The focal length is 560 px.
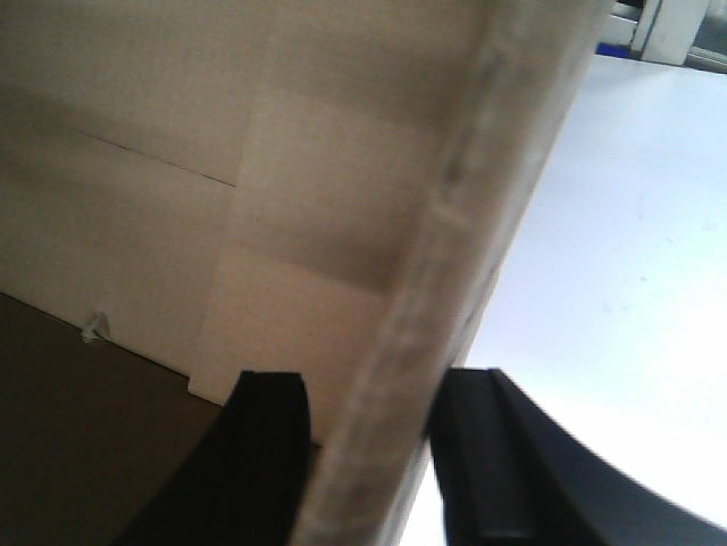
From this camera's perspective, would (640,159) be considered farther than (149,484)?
Yes

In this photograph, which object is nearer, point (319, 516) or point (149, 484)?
point (319, 516)

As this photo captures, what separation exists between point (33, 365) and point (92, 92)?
0.164 meters

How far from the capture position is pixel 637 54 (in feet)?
2.186

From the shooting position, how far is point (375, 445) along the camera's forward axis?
102mm

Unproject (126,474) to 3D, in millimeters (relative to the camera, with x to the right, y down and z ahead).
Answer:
(-108, 100, 260)

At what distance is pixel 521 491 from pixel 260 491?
3.5 centimetres

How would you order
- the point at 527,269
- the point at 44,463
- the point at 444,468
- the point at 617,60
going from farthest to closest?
1. the point at 617,60
2. the point at 527,269
3. the point at 44,463
4. the point at 444,468

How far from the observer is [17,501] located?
0.234m

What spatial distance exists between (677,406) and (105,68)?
48.3cm

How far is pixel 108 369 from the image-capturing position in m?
0.343

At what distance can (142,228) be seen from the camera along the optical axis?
0.350 m

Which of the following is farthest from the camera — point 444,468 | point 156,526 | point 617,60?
point 617,60

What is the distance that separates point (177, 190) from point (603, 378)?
0.369 m

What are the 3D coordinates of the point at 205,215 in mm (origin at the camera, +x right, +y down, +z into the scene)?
(-94, -23, 338)

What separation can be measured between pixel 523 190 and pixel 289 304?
145 millimetres

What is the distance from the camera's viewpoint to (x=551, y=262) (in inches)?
21.28

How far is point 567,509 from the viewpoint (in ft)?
0.216

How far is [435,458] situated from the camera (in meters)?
0.104

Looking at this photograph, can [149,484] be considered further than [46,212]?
No

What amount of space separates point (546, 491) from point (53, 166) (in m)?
0.370

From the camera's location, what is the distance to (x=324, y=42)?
11.36 inches

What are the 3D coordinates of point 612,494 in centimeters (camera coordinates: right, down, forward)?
(3.0, 2.9, 7.0)
